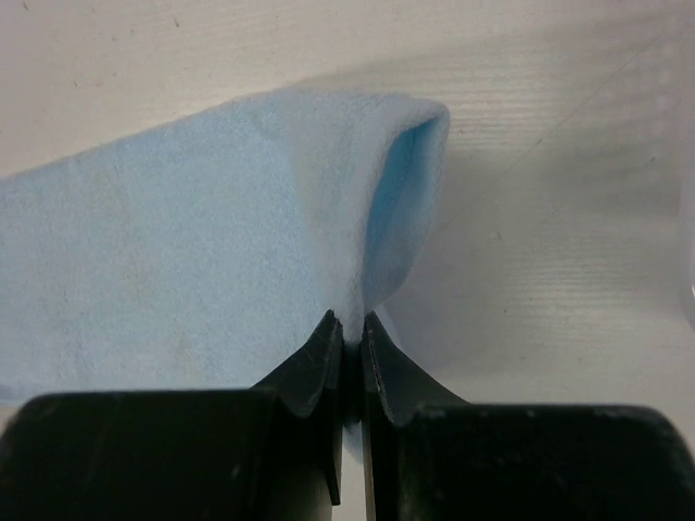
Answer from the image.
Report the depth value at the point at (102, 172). From the lens, the point at (102, 172) is about 27.0 centimeters away.
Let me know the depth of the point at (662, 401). Looking through the camera, the point at (662, 401) is about 21.1 centimeters away.
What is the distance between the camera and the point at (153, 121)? In this image, the depth of the point at (153, 121) is roughly 25.1 centimeters.
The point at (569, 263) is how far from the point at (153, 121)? The direct distance between the point at (153, 121) and the point at (569, 263) works out to 24.4 centimeters.
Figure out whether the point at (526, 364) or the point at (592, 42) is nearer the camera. Of the point at (592, 42) and the point at (526, 364), the camera is closer to the point at (592, 42).
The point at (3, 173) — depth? Along the camera's viewing axis, the point at (3, 173) is 29.2 centimeters out.
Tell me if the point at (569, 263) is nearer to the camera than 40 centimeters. yes
